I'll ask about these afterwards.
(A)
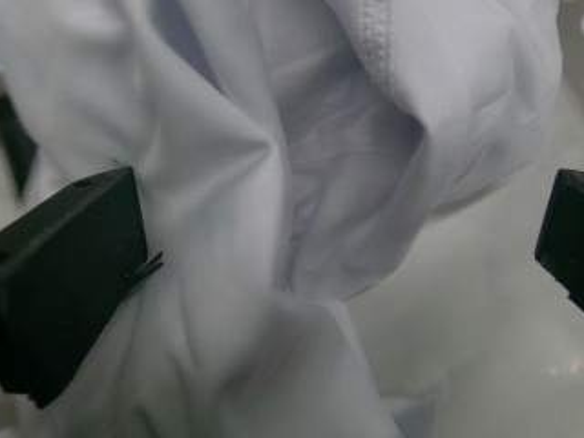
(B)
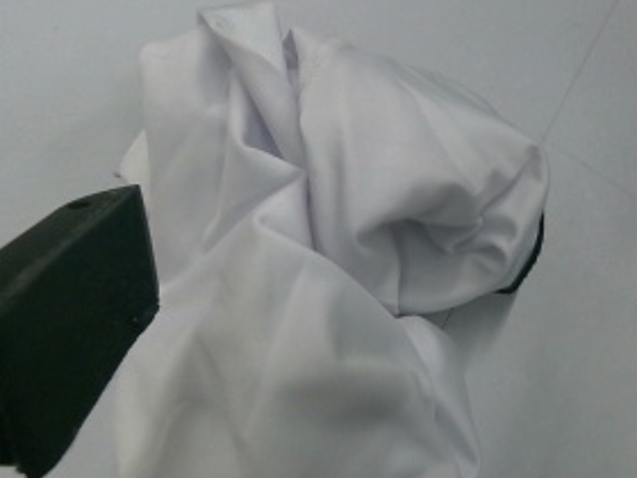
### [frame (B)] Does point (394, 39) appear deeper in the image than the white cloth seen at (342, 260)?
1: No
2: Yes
2

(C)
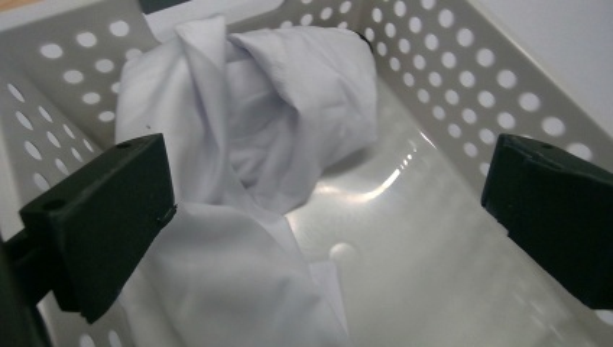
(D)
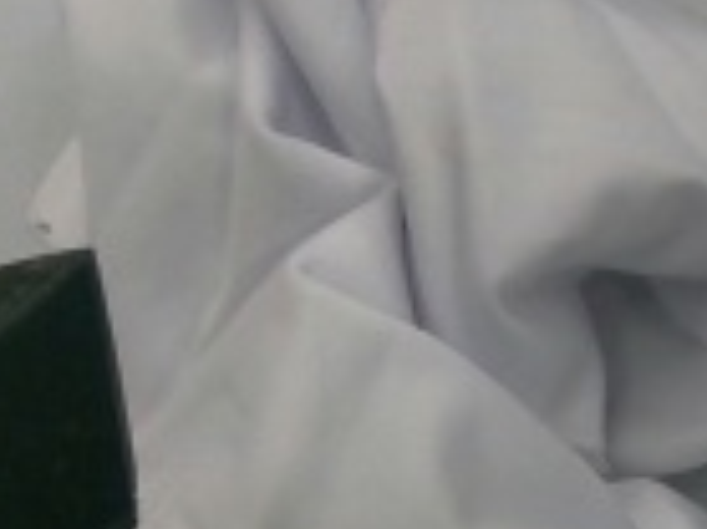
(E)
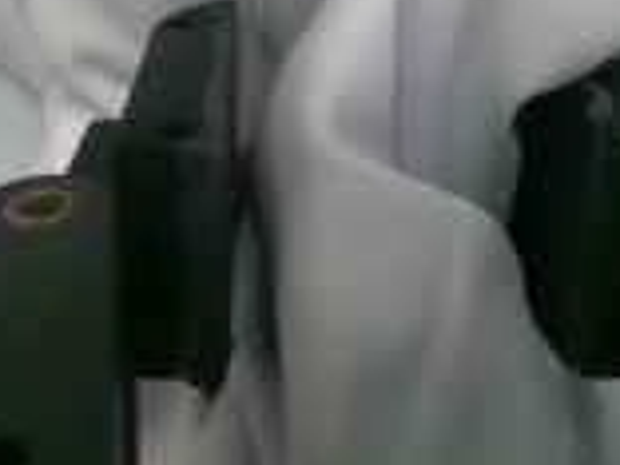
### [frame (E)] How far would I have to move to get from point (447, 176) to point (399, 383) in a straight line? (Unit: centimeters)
2.2 cm.

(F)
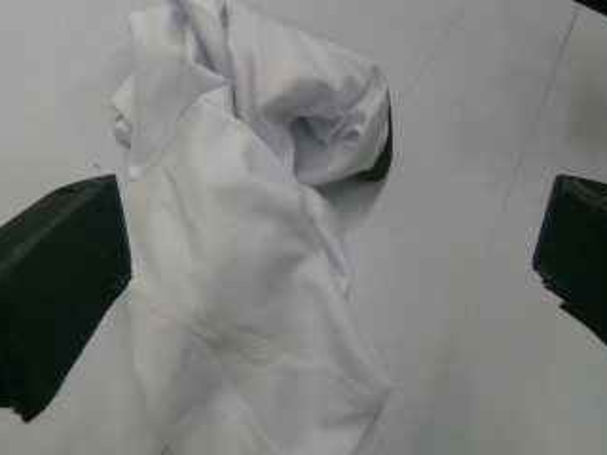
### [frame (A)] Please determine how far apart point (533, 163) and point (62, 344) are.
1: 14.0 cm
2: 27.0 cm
1

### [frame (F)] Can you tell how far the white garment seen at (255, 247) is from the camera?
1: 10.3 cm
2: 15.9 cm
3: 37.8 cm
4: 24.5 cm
2

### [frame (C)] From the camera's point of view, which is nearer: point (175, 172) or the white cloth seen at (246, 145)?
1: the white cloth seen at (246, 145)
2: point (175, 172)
2

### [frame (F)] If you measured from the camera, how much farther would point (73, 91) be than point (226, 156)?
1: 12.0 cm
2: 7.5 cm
2

